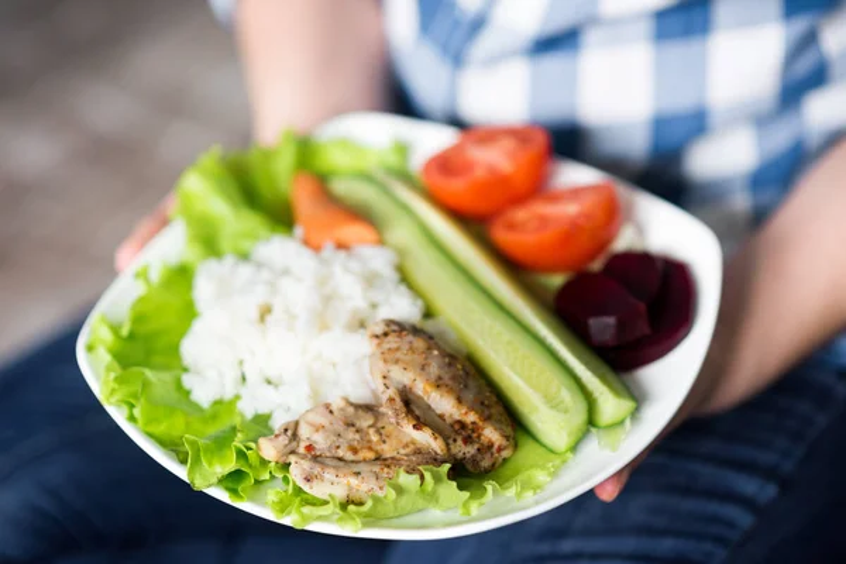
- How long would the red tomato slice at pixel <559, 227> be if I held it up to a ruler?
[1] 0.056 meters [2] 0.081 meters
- [1]
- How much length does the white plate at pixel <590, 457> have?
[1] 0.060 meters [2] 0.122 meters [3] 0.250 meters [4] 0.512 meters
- [3]
